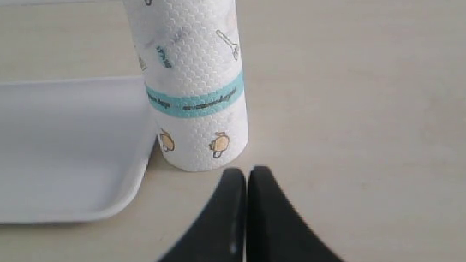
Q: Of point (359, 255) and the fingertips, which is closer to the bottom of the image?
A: Point (359, 255)
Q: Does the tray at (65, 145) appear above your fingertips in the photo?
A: Yes
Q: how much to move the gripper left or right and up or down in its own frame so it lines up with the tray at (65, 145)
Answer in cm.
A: Left by 17.3 cm, then down by 12.4 cm
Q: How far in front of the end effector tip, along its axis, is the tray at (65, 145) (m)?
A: 0.261 m
